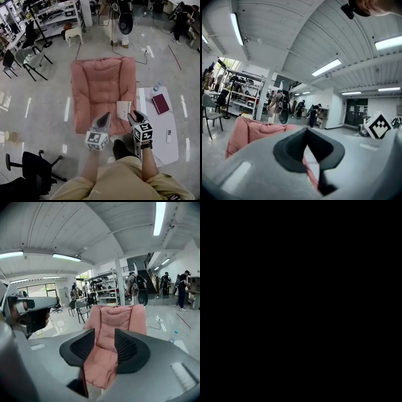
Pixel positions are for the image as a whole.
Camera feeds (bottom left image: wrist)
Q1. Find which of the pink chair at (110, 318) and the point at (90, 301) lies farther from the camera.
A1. The point at (90, 301).

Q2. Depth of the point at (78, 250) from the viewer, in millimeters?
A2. 1926 millimeters.

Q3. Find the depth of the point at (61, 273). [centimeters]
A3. 337.8 centimeters.

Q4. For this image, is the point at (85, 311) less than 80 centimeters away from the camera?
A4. No.

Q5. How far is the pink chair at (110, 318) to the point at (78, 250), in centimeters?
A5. 281.4 centimeters.

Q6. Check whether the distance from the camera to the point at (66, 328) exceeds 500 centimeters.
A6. No.

